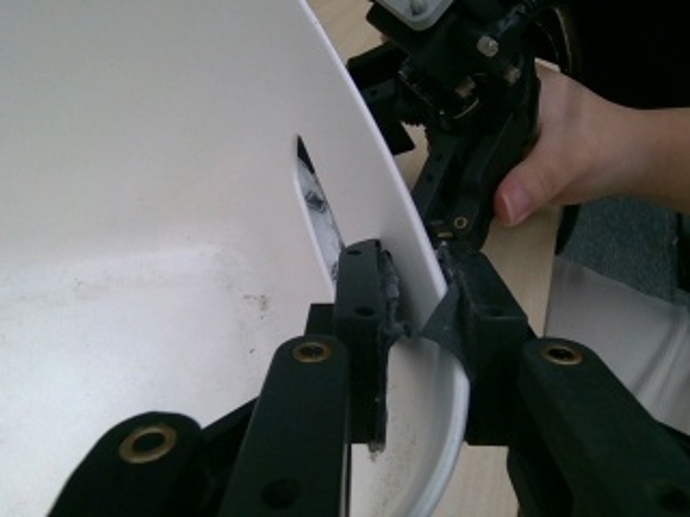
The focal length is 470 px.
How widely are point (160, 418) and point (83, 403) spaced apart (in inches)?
6.78

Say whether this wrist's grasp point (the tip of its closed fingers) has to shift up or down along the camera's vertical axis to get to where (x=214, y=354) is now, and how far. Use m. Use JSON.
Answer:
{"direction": "down", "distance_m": 0.037}

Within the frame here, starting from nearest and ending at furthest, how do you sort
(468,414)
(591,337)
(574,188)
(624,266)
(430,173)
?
(468,414) < (430,173) < (574,188) < (591,337) < (624,266)

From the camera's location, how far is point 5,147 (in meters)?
0.204

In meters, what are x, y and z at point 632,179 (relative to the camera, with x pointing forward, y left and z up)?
(0.239, -0.153, 0.042)

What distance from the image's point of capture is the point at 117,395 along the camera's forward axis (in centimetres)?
20.7

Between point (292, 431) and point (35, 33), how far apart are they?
19.1 centimetres

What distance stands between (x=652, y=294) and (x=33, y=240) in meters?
1.168

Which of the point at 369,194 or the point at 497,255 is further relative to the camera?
the point at 497,255

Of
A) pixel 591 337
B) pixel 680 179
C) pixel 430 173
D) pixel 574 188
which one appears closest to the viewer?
pixel 430 173

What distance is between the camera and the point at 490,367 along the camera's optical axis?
73 millimetres

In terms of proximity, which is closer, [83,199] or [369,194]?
[369,194]

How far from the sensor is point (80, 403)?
8.04 inches

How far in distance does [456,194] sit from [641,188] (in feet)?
0.404

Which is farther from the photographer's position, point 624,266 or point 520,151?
point 624,266

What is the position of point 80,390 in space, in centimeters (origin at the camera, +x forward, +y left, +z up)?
(20.7, 11.4, -5.7)

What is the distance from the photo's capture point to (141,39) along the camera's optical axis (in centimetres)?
18.1

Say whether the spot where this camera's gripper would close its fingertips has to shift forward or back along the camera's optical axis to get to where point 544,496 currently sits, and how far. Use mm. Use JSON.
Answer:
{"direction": "back", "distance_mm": 51}

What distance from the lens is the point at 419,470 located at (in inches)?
3.19

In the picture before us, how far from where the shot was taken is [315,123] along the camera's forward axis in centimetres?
15.0

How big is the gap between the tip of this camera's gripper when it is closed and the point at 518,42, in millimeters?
110

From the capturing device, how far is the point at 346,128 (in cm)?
12.4

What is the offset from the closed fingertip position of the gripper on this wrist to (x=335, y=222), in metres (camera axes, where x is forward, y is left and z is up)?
(0.049, 0.019, 0.020)

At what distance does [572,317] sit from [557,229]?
0.063 metres

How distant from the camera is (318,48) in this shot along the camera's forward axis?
128mm

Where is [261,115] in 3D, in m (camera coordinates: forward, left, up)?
(0.185, 0.032, 0.056)

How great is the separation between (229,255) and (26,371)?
100 mm
